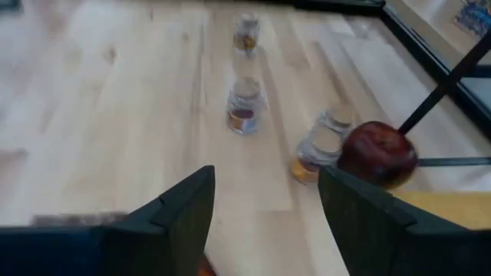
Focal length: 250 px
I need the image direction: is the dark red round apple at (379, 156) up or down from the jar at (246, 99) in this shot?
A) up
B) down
B
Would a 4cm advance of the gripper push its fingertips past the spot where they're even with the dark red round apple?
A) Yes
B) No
B
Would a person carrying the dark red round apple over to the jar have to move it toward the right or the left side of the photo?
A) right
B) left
B
